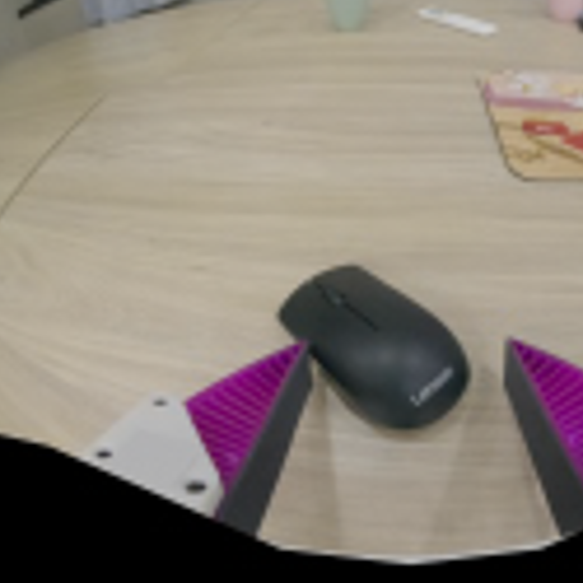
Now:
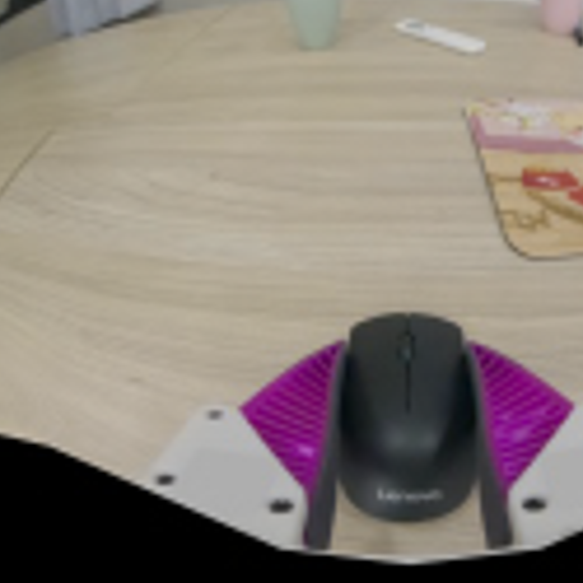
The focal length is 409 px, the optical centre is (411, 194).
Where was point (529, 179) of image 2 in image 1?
[529, 127]
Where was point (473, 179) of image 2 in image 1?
[482, 125]
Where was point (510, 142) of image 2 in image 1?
[515, 101]
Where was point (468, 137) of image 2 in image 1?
[479, 97]
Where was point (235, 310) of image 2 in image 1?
[289, 212]
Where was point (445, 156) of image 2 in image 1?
[460, 110]
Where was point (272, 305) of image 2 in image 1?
[320, 208]
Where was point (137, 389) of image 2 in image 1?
[199, 274]
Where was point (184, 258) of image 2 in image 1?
[244, 180]
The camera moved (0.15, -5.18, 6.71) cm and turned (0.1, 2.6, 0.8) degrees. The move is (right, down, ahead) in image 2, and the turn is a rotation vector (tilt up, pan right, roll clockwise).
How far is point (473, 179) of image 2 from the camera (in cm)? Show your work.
In image 1: (482, 125)
Lens distortion: small
With the camera's turn undone = (482, 125) rotated by (-0.1, -2.6, -0.8) degrees = (462, 125)
Parallax in y = 125 − 179 = -54 px
Pixels from centre = 125 − 194 = -69 px
Depth = (focal length × move down − pixels from centre × move ahead) ÷ parallax = (409 × (-5.18) − (-69) × 6.71) ÷ (-54) = (-2118.62 − (-462.99)) ÷ (-54) = -1655.63 ÷ (-54) = 30.7 cm
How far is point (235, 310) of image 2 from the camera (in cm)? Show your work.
In image 1: (289, 212)
Lens distortion: too large to triangulate
Estimated depth ≈ 21.4 cm
